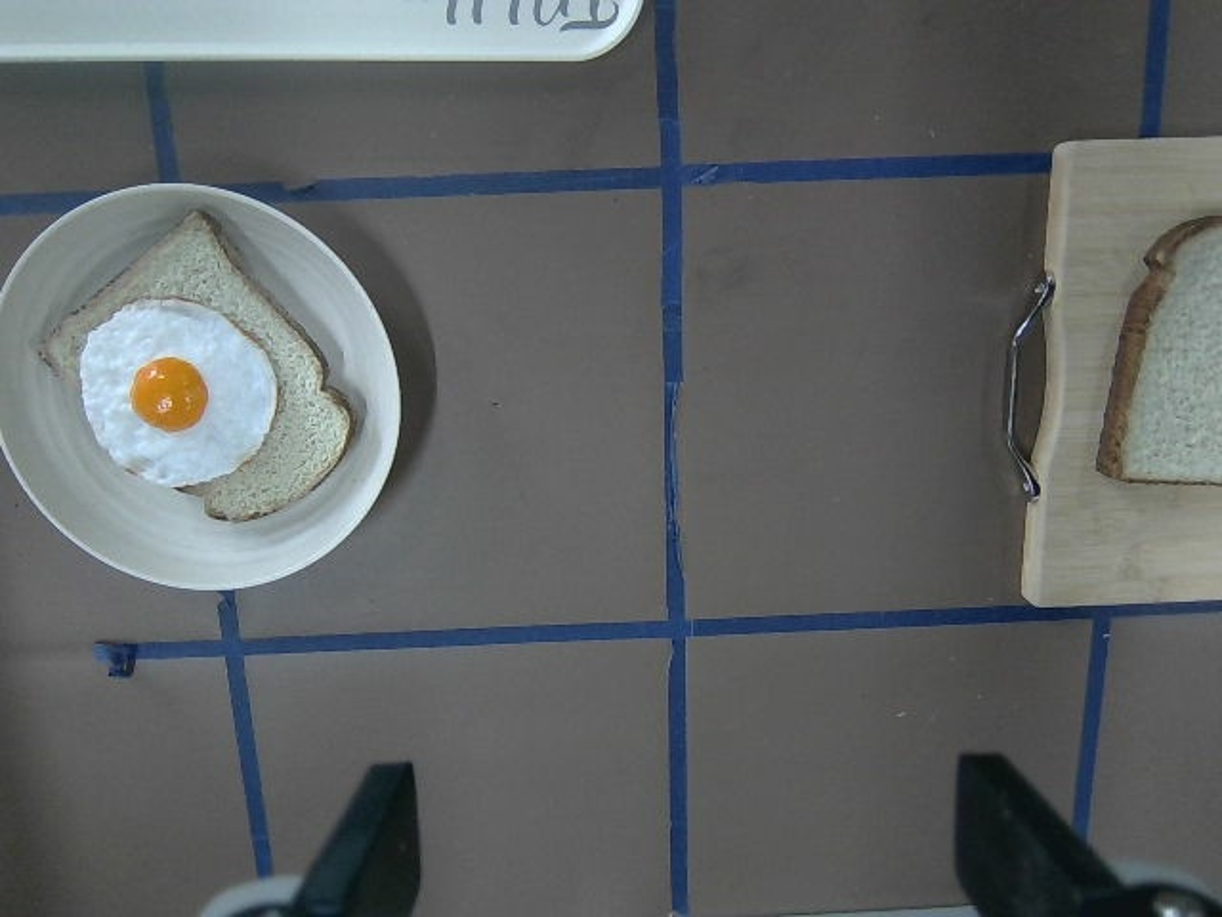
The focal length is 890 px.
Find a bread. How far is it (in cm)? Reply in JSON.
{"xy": [1182, 352], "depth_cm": 43.4}
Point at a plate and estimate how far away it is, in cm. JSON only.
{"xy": [115, 545], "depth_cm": 44.9}
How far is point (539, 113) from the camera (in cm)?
42.7
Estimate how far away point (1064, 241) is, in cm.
43.2
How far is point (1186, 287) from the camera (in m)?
0.425
